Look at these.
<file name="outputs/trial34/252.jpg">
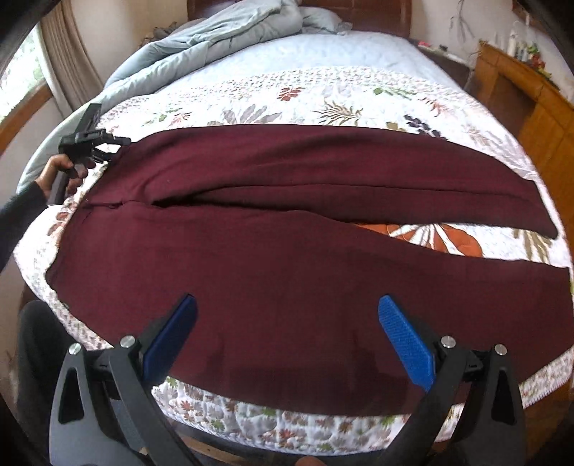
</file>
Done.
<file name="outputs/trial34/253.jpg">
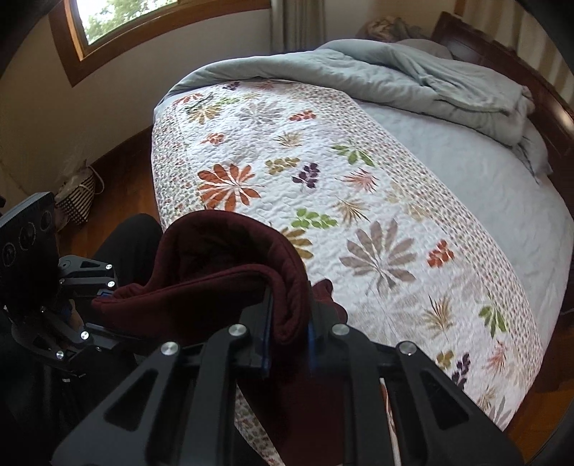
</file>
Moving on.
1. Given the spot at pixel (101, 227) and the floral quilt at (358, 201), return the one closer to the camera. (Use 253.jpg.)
The floral quilt at (358, 201)
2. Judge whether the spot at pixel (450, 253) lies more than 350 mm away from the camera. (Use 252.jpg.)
No
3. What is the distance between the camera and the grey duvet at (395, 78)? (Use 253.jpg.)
701 mm
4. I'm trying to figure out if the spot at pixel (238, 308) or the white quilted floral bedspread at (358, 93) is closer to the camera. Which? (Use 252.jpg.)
The spot at pixel (238, 308)
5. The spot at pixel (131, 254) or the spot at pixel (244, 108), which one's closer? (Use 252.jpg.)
The spot at pixel (131, 254)
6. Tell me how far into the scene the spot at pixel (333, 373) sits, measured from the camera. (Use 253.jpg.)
67 mm
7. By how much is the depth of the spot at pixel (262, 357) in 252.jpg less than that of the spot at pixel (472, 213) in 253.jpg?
324 mm
